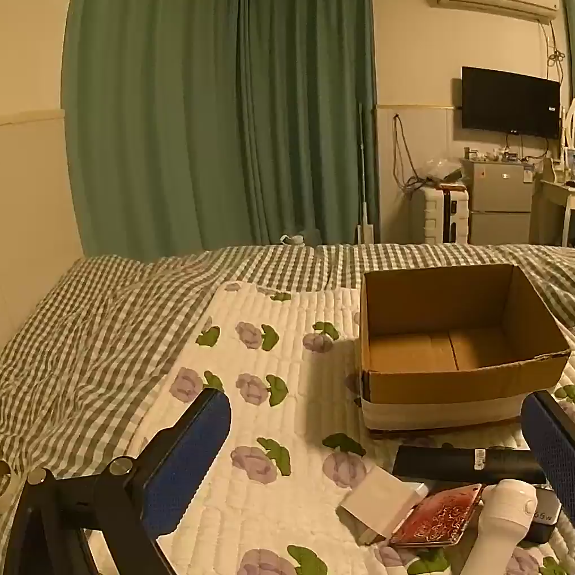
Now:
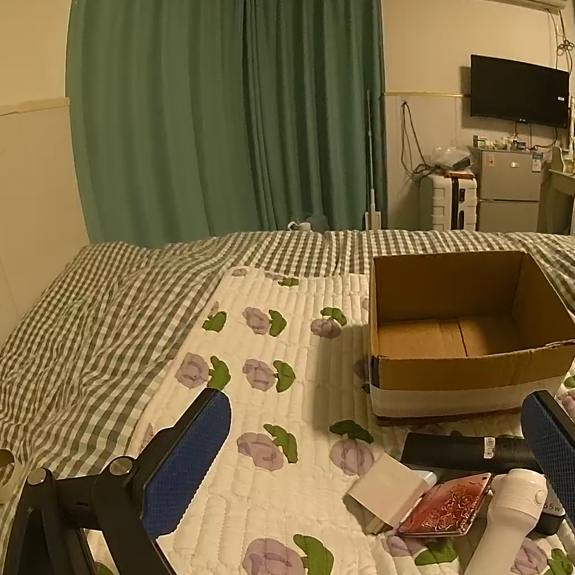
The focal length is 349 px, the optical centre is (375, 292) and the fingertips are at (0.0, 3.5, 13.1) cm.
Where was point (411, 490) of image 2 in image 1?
[403, 502]
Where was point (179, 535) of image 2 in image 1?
[176, 545]
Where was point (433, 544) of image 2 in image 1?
[425, 554]
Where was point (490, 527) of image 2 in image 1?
[481, 537]
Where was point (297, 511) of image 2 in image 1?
[291, 523]
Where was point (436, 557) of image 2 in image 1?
[428, 567]
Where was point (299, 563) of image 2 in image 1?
[293, 573]
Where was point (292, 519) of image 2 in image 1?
[286, 531]
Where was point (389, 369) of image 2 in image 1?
[380, 383]
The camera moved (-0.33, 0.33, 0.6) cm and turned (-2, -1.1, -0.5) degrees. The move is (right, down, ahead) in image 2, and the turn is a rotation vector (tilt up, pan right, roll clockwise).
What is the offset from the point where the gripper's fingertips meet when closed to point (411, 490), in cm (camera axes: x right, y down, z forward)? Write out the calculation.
Match in image 1: (403, 502)
Lens distortion: too large to triangulate
Depth ≈ 25.7 cm
Right of the camera ≈ 3.0 cm
Down from the camera ≈ 16.6 cm
From the fingertips = (right, down, depth) − fingertips = (3.0, 16.6, 25.7) − (0.0, 3.5, 13.1) = (3.0, 13.1, 12.6) cm
Between the fingers? no
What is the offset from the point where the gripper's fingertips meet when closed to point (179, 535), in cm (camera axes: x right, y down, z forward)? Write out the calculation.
Match in image 1: (176, 545)
Lens distortion: too large to triangulate
Depth ≈ 15.9 cm
Right of the camera ≈ -12.8 cm
Down from the camera ≈ 16.0 cm
From the fingertips = (right, down, depth) − fingertips = (-12.8, 16.0, 15.9) − (0.0, 3.5, 13.1) = (-12.8, 12.5, 2.8) cm
Between the fingers? no
